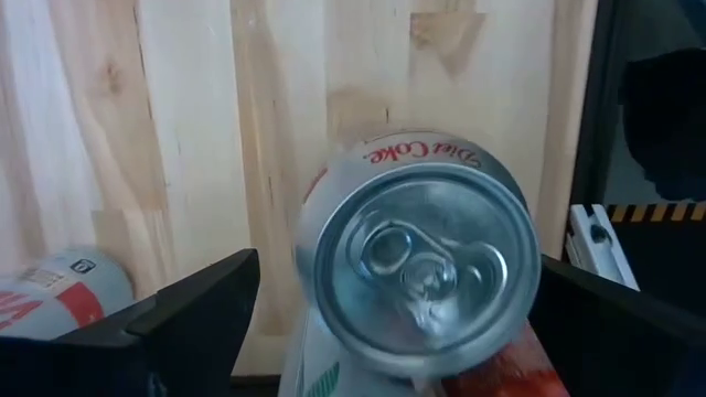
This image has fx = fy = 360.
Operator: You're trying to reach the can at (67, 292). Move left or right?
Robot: left
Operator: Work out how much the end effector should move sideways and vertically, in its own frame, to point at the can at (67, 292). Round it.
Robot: Left 6 in / down 2 in.
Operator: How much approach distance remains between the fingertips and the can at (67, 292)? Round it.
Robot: Approx. 2 in.
